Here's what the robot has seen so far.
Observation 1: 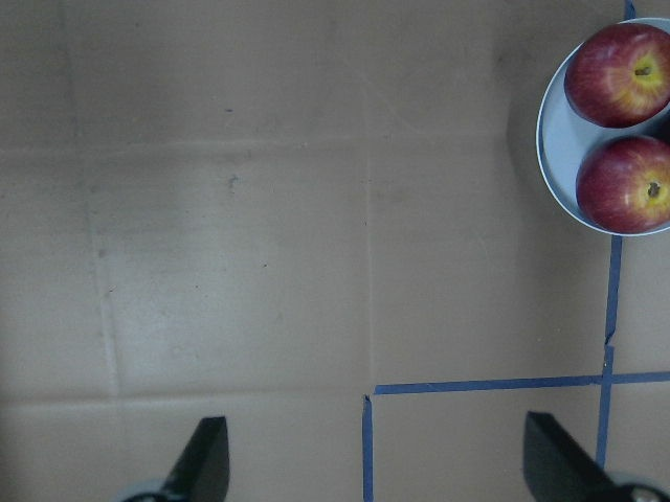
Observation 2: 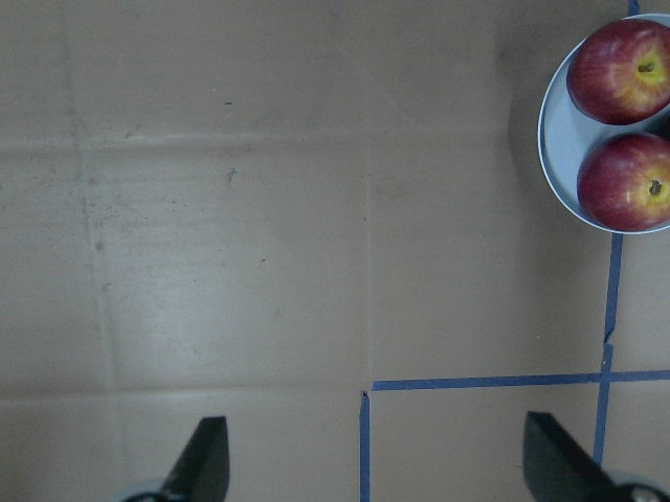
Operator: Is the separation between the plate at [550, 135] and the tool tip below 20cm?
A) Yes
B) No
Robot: B
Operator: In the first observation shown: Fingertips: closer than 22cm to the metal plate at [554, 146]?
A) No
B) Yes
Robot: A
